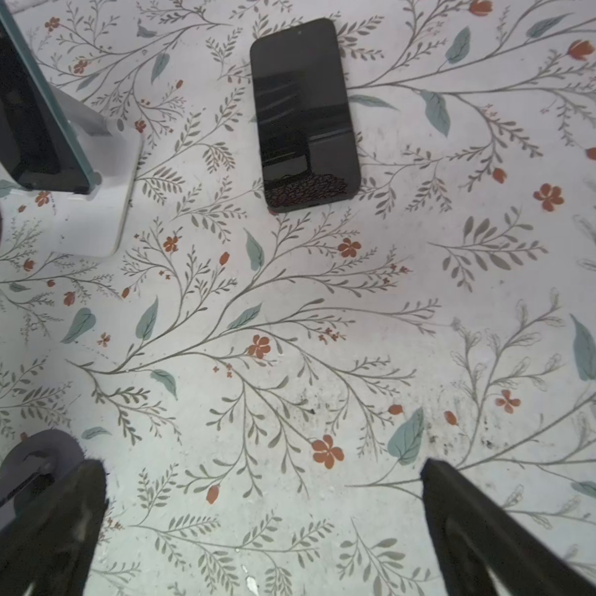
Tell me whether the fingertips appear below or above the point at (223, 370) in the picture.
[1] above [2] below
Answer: [2] below
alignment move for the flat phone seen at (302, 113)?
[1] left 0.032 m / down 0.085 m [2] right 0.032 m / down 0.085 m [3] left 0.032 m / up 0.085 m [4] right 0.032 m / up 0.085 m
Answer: [4] right 0.032 m / up 0.085 m
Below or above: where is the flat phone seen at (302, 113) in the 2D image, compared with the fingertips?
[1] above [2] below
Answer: [1] above
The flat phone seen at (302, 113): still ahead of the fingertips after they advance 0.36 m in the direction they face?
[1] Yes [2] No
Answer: [2] No
